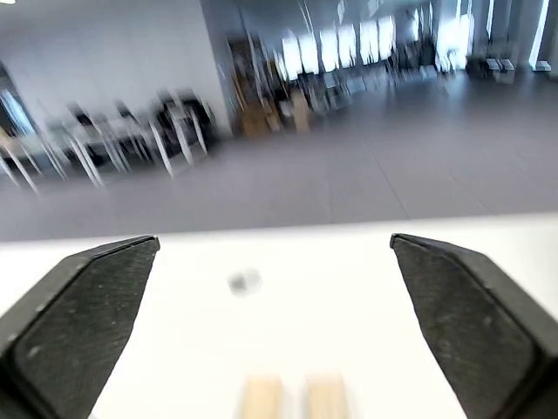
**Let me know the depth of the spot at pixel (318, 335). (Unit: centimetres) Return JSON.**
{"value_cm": 32.5}

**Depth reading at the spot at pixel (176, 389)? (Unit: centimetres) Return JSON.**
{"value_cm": 29.1}

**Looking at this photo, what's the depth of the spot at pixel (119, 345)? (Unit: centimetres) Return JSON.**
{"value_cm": 7.5}

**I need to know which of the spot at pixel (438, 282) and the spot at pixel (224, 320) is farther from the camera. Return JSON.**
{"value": "spot at pixel (224, 320)"}

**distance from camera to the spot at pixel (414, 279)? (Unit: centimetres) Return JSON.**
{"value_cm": 8.2}

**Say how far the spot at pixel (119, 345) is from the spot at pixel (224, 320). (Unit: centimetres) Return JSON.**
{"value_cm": 31.2}

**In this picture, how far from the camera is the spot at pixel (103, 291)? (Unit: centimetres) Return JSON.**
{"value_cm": 7.0}

